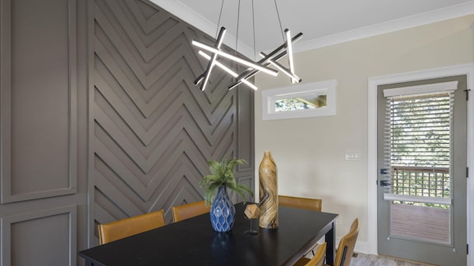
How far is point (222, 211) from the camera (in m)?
1.627
